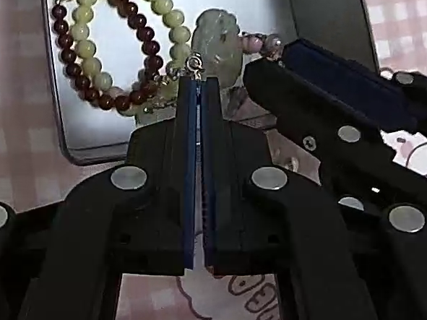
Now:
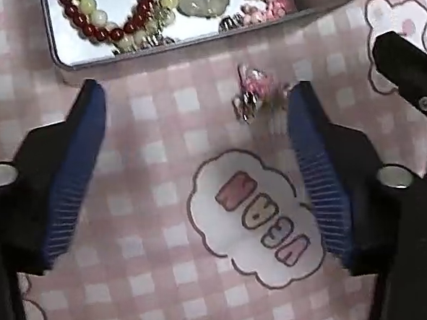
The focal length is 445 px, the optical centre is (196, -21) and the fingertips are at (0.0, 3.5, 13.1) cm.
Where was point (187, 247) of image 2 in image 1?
[173, 310]
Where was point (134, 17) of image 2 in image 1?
[140, 85]
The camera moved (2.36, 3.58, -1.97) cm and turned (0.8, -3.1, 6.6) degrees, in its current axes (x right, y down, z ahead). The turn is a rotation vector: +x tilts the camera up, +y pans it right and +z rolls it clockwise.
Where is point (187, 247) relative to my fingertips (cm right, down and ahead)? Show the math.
In image 1: (173, 310)
Lens distortion: too large to triangulate
Depth ≈ 20.6 cm
Right of the camera ≈ -0.5 cm
Down from the camera ≈ 14.3 cm
From the fingertips = (right, down, depth) - fingertips = (-0.5, 14.3, 20.6) - (0.0, 3.5, 13.1) = (-0.5, 10.8, 7.5) cm
Between the fingers? no
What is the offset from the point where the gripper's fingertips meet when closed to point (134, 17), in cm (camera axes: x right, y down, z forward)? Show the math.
In image 1: (140, 85)
Lens distortion: small
Without the rotation = (140, 85) rotated by (-0.8, 3.1, -6.6) degrees = (177, 95)
Parallax in y = 95 - 17 = 78 px
Pixels from centre = 95 - (-21) = 116 px
Depth = (focal length · move down - pixels from centre · move ahead) / parallax = (445 · 3.58 - 116 · (-1.97)) / 78 = (1593.1 - (-228.52)) / 78 = 1821.62 / 78 = 23.4 cm
Right of the camera = (x - centre x) · depth / focal length = (134 - 196) · 23.4 / 445 = -3.3 cm
Down from the camera = (y - centre y) · depth / focal length = (17 - (-21)) · 23.4 / 445 = 2.0 cm
From the fingertips = (right, down, depth) - fingertips = (-3.3, 2.0, 23.4) - (0.0, 3.5, 13.1) = (-3.3, -1.5, 10.3) cm
Between the fingers? no
